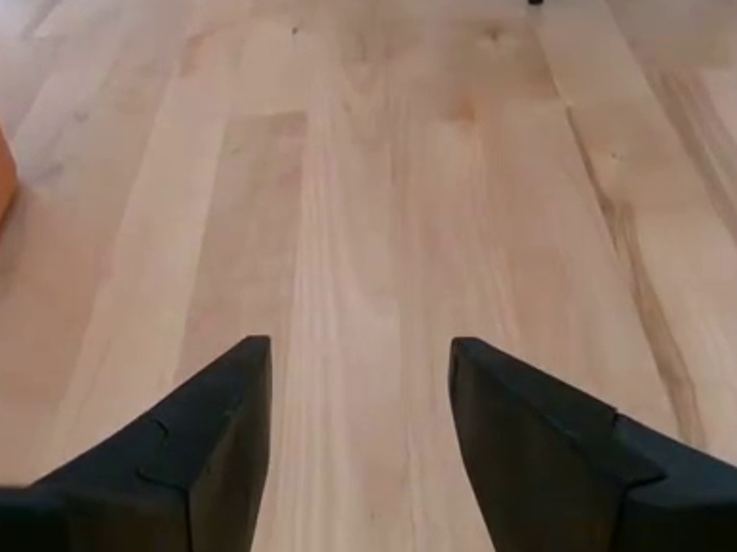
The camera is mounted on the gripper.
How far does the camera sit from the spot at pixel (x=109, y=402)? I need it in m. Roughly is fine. ~0.24 meters.
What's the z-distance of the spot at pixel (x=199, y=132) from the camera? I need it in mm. ~351 millimeters.
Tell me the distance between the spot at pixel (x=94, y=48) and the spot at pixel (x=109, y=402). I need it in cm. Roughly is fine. ~30 centimeters.
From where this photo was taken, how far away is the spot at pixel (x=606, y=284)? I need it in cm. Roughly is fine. ~26 centimeters.
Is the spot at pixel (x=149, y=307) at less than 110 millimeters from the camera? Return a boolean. False
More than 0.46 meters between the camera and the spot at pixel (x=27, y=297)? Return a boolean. False
